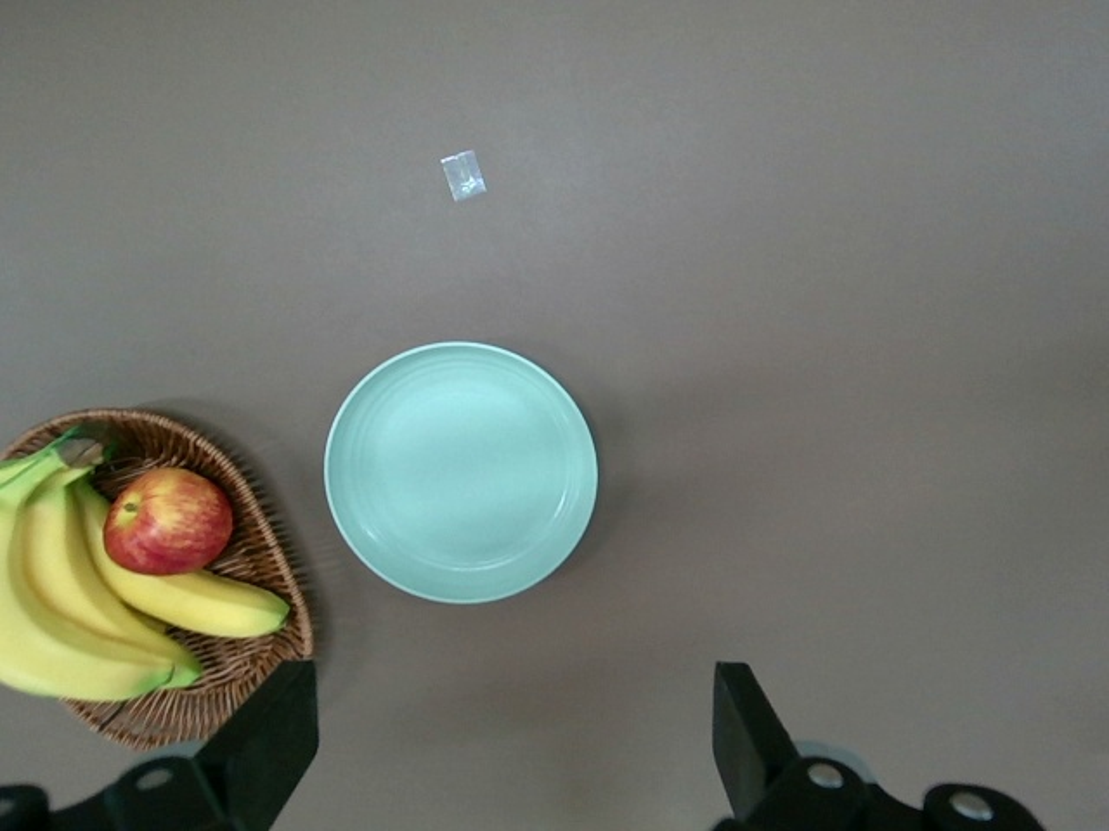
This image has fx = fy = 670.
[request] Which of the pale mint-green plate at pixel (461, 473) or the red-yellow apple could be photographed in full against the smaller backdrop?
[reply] the red-yellow apple
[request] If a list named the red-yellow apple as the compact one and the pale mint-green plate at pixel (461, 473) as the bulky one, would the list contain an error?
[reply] no
